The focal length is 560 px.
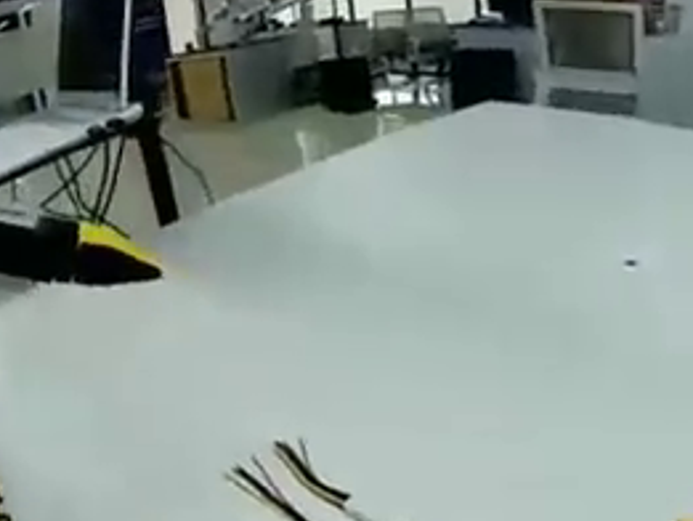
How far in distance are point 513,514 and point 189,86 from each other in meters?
5.45

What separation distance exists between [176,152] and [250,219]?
3.89m

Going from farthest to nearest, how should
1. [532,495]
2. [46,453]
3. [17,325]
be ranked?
[17,325]
[46,453]
[532,495]

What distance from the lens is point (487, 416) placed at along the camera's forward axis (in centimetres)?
32.2

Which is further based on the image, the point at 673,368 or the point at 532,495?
the point at 673,368

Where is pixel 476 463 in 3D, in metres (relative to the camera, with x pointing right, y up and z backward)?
(0.072, -0.111, -0.287)

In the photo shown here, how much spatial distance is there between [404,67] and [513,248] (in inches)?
199.16

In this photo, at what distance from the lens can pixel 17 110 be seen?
5.11 metres

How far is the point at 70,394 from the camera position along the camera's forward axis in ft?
1.24

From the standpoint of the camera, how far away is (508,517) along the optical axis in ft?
0.82

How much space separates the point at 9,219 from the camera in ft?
0.75

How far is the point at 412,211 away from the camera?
63.0 cm

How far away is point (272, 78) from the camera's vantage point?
5.15 m

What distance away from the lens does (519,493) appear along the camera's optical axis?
0.26m

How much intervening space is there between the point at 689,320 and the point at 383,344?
24.3cm

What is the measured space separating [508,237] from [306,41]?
525.4cm

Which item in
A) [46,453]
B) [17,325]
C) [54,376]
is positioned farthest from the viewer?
[17,325]

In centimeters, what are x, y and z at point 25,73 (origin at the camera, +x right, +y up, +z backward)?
(-343.4, 206.6, -508.4)

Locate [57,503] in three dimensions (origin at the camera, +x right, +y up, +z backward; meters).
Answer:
(-0.172, -0.144, -0.278)

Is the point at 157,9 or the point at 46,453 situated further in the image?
the point at 157,9

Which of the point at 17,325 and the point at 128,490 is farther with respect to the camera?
the point at 17,325

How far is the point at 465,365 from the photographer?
0.37 metres

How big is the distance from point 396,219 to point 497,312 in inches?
8.44
